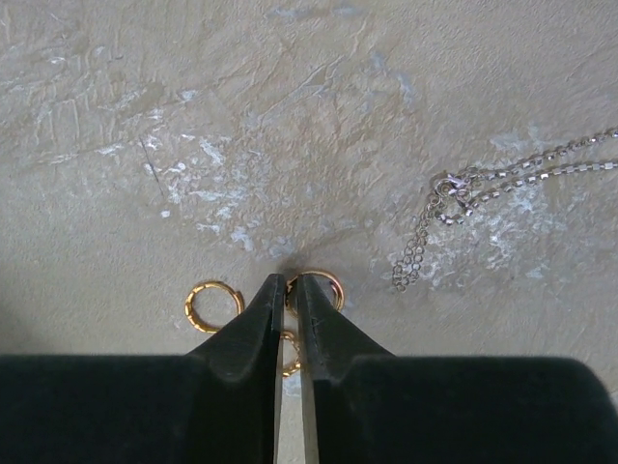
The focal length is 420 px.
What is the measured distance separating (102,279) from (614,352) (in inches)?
7.67

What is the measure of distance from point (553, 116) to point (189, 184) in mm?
120

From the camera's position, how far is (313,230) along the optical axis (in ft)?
0.480

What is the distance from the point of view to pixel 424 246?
0.148 metres

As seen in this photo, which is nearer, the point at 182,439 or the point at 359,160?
the point at 182,439

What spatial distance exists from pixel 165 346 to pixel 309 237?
2.83 inches

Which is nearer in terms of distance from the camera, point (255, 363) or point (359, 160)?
point (255, 363)

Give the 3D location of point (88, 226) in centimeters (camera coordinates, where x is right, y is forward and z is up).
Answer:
(-7.9, 14.6, 0.2)

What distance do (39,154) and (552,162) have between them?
0.171m

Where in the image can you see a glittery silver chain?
[546, 159]

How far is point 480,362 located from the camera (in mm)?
34

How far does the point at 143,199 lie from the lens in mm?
143

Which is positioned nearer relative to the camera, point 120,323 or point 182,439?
point 182,439

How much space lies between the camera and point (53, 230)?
14.6 centimetres

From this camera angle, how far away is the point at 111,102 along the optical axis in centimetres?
13.3

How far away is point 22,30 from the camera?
12.6cm

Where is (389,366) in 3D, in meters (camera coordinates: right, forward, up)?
(0.006, 0.034, -0.011)

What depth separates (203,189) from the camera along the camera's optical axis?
142 millimetres
